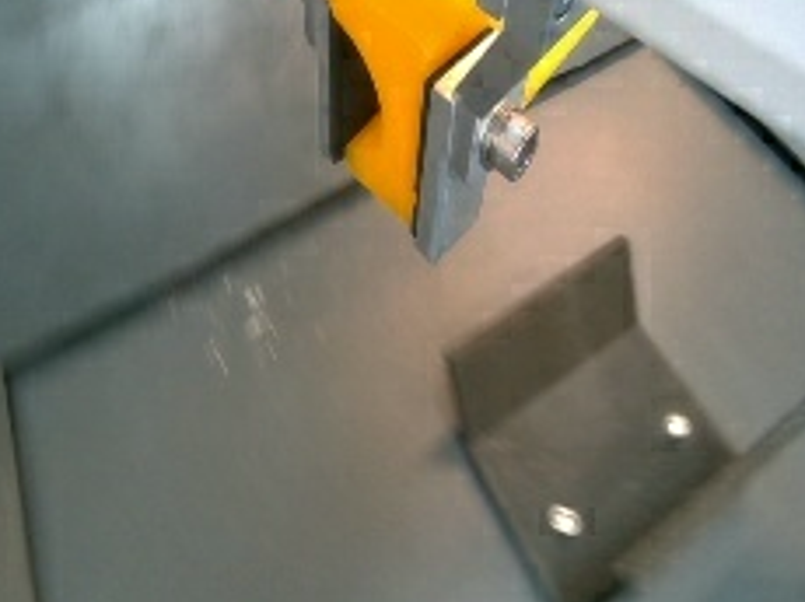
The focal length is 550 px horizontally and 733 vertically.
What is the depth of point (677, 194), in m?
0.364
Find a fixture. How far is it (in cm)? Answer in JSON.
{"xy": [579, 414], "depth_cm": 28.6}
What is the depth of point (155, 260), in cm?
31.3
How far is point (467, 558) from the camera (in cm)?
26.1
